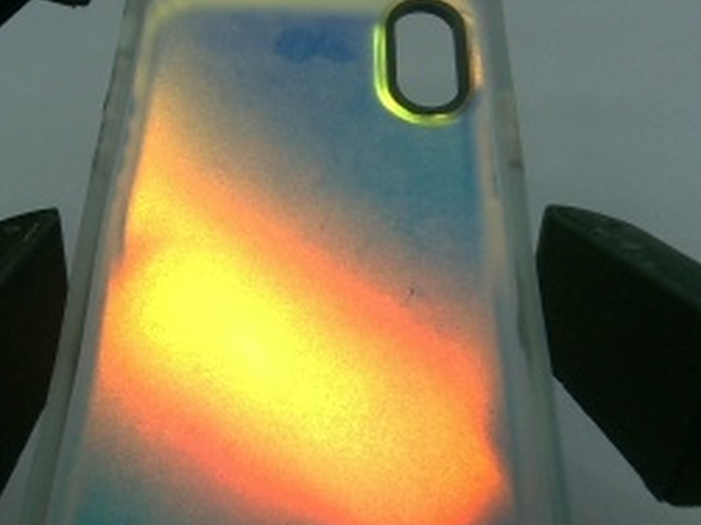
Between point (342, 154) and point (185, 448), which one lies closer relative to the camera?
point (185, 448)

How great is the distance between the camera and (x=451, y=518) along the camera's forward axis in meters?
0.078

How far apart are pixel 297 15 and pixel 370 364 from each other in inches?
2.53

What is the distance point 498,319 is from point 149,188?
0.055 m

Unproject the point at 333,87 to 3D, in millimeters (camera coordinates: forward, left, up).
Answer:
(103, 3, 30)

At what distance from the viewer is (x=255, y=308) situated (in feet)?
0.279

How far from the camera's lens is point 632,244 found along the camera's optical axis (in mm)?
91

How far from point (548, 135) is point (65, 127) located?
0.206 meters

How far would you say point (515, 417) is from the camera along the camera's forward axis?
0.277ft

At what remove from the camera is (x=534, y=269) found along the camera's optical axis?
0.315 feet

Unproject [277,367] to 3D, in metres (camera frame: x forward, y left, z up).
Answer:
(0.082, 0.010, -0.014)

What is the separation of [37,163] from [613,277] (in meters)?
0.246

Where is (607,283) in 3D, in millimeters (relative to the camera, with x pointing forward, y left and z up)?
(88, -34, -3)

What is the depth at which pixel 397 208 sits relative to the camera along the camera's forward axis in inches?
3.76

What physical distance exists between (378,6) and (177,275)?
63 millimetres

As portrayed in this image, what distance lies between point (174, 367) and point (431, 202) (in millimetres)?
46

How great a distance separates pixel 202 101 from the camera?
0.322 feet

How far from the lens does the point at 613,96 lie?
0.196m

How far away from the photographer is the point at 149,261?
85 millimetres
